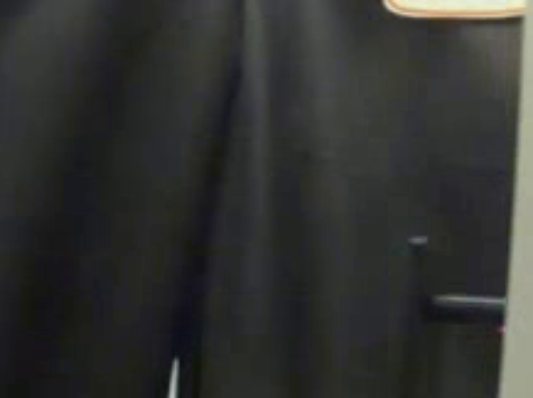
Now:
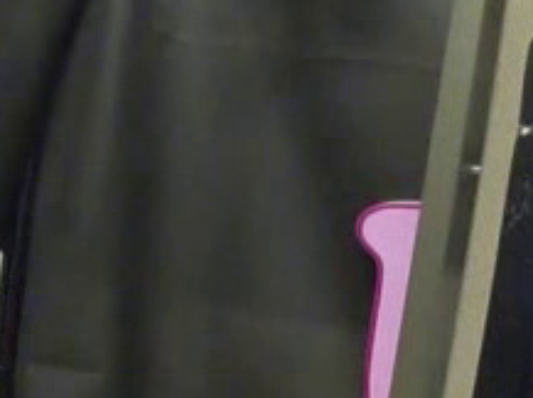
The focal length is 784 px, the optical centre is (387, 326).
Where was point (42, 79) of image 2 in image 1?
[199, 200]
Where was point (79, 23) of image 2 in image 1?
[225, 144]
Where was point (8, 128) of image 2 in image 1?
[174, 248]
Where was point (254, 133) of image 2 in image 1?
[397, 238]
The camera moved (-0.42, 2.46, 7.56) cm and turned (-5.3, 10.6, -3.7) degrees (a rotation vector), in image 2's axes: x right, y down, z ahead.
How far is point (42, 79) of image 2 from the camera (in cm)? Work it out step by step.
Same point in image 1: (199, 200)
Lens distortion: too large to triangulate
Estimated depth ≈ 64.2 cm
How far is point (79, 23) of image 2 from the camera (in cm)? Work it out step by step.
Same point in image 1: (225, 144)
Lens distortion: too large to triangulate
Estimated depth ≈ 67.8 cm
